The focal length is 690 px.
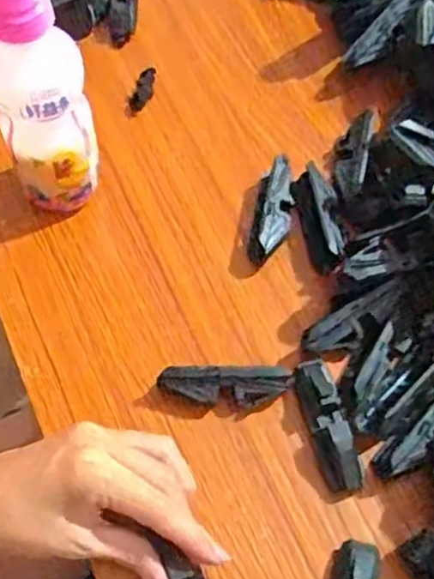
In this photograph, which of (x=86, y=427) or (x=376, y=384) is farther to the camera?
(x=376, y=384)

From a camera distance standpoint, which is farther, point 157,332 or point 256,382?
point 157,332

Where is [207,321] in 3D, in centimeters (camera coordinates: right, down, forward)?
(-0.5, 1.9, 41.0)

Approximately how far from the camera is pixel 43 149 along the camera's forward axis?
392 millimetres

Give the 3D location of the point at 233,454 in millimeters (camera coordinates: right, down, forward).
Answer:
(9, 90, 368)

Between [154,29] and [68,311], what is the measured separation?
0.236m

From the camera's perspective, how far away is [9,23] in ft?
1.095

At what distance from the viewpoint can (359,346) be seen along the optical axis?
395mm

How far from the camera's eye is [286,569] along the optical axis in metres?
0.338

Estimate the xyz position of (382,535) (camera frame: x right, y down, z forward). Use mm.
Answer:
(85, 127, 346)

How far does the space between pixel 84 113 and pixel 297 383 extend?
192 millimetres

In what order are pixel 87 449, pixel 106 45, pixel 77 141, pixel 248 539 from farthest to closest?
pixel 106 45 > pixel 77 141 > pixel 248 539 > pixel 87 449

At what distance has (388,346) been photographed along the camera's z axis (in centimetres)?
38.2

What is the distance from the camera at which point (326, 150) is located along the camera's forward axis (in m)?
0.471

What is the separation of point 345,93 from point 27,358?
277mm

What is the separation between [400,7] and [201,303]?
0.805 feet

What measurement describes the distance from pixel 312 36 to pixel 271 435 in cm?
30.9

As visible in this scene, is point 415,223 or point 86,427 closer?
point 86,427

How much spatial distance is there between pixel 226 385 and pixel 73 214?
157 millimetres

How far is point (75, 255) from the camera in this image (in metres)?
0.434

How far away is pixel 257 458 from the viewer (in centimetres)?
36.7

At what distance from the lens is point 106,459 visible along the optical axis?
0.998 feet

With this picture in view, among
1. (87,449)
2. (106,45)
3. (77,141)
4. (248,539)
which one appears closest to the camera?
(87,449)
